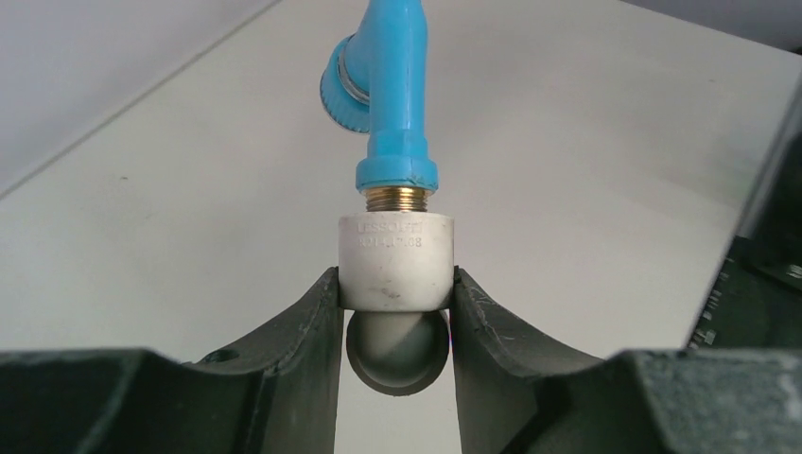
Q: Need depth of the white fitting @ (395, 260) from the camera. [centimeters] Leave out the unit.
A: 11.9
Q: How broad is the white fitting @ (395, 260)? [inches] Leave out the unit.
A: 1.4
